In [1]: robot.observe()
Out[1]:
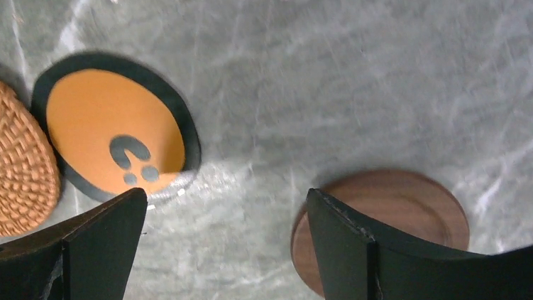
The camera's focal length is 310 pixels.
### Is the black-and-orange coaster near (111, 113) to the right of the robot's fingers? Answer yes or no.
no

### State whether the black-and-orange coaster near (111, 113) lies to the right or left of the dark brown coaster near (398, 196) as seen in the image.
left

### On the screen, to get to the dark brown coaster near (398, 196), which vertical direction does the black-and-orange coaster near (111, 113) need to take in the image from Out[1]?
down

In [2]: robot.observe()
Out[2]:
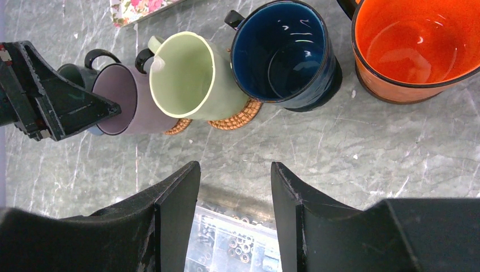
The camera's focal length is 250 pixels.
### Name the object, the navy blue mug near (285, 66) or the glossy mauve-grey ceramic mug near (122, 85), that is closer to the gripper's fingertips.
navy blue mug

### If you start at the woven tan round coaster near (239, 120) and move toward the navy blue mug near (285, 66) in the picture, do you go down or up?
up

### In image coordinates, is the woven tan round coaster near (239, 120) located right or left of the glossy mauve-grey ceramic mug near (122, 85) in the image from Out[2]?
right

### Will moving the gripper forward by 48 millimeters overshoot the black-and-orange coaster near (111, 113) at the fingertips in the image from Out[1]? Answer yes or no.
yes

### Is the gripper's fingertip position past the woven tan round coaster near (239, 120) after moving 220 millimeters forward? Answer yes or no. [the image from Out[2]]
yes

